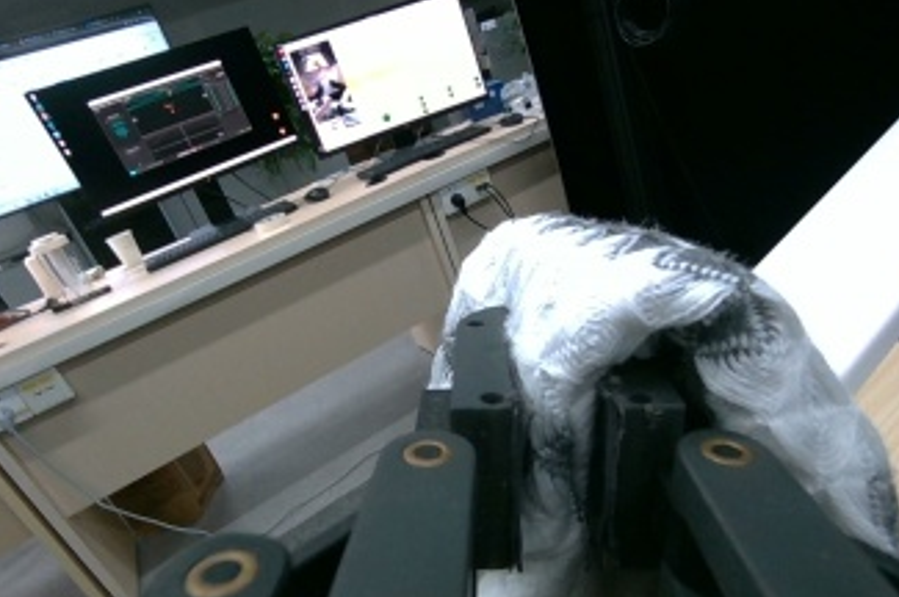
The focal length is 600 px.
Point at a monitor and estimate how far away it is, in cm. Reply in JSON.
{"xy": [380, 73], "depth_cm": 190.6}
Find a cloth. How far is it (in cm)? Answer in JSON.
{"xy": [601, 308], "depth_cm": 8.2}
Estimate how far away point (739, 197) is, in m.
1.431
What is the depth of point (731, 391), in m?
0.080
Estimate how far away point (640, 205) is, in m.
1.598
